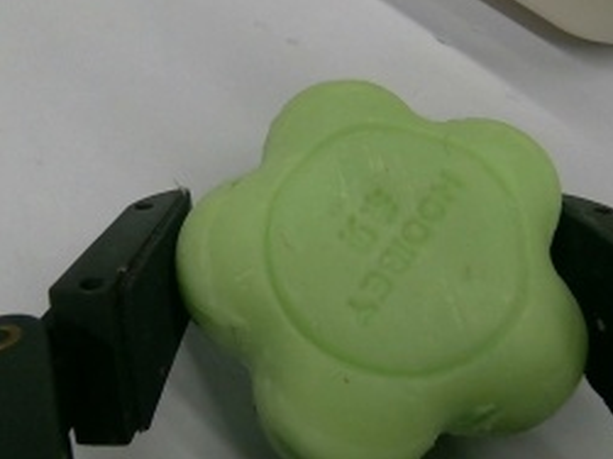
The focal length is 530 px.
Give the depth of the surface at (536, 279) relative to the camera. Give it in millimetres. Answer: 68 millimetres.
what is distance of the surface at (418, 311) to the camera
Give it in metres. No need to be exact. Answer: 0.07 metres.
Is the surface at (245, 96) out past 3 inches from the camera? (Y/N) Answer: Y.
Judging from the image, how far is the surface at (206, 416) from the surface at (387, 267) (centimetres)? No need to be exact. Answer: 5 centimetres.
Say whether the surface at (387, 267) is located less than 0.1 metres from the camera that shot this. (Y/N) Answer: Y.
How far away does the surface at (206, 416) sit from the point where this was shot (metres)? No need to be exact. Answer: 0.10 metres.
